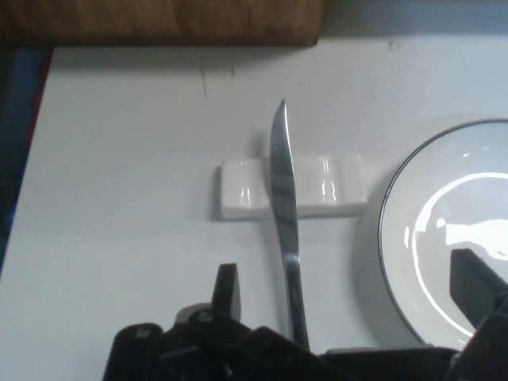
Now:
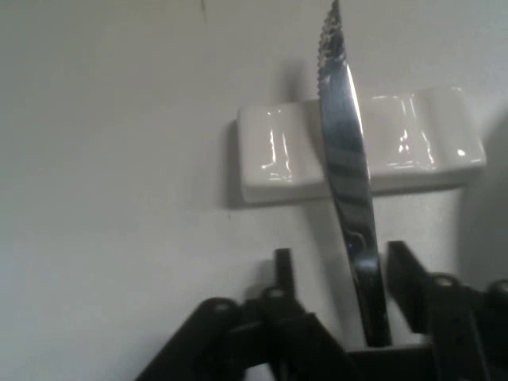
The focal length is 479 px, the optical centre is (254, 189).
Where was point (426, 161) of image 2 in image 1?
[332, 199]
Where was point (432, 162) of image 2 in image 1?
[334, 199]
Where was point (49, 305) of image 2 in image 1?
[97, 274]
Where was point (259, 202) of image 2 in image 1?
[231, 218]
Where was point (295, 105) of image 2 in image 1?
[258, 160]
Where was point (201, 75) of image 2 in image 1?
[200, 135]
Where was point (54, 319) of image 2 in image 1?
[100, 283]
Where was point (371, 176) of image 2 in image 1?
[298, 207]
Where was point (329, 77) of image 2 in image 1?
[276, 146]
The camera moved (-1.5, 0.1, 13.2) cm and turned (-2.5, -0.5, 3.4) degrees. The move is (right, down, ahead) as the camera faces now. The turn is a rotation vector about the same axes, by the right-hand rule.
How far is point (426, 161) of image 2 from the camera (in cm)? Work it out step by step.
Match in image 1: (332, 199)
Lens distortion: small
With the camera's turn undone = (332, 199) rotated by (2.5, 0.5, -3.4) degrees = (336, 173)
Disparity in x = 336 - 426 = -90 px
Pixels from centre = 336 - 254 = 82 px
Depth = (focal length * move right - pixels from centre * move ahead) / disparity = (479 * (-1.5) - 82 * 13.2) / (-90) = (-718.5 - 1082.4) / (-90) = -1800.9 / (-90) = 20.0 cm
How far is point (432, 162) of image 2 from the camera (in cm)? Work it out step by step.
Match in image 1: (334, 199)
Lens distortion: small
With the camera's turn undone = (334, 199) rotated by (2.5, 0.5, -3.4) degrees = (338, 173)
Disparity in x = 338 - 432 = -94 px
Pixels from centre = 338 - 254 = 84 px
Depth = (focal length * move right - pixels from centre * move ahead) / disparity = (479 * (-1.5) - 84 * 13.2) / (-94) = (-718.5 - 1108.8) / (-94) = -1827.3 / (-94) = 19.4 cm
